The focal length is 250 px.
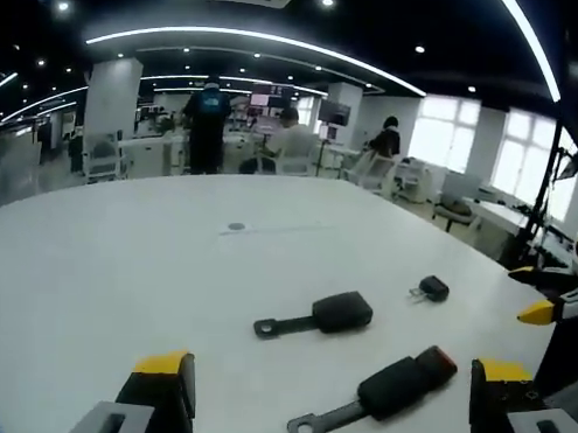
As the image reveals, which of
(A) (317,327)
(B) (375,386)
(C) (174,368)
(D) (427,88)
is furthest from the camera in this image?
(D) (427,88)

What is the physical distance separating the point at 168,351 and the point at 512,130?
4846mm

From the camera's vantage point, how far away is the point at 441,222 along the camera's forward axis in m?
2.844

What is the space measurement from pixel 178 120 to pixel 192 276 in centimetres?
354.6

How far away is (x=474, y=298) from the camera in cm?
37.6

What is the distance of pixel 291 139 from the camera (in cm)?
254.4

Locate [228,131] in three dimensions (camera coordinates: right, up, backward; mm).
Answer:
(-911, 1245, -3397)

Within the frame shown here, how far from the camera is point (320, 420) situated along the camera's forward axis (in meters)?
0.169

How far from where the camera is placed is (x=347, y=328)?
0.984ft

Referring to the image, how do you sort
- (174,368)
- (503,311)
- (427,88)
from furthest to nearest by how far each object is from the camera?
(427,88), (503,311), (174,368)

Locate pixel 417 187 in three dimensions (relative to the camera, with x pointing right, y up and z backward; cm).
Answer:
(224.6, 56.6, -394.2)

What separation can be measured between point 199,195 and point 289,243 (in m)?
0.403

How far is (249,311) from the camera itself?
0.318 m

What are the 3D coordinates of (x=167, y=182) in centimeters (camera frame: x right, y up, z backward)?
(-48.1, 14.1, -88.7)

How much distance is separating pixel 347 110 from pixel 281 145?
6.374 feet

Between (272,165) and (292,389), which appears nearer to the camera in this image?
(292,389)

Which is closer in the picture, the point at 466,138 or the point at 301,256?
the point at 301,256

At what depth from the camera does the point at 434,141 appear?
4.228 metres

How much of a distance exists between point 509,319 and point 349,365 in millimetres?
370

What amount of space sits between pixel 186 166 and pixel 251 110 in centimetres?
127.3

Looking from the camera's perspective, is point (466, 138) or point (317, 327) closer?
point (317, 327)

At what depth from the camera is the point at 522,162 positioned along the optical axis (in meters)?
2.568

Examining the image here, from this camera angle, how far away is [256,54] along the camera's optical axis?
14.729ft
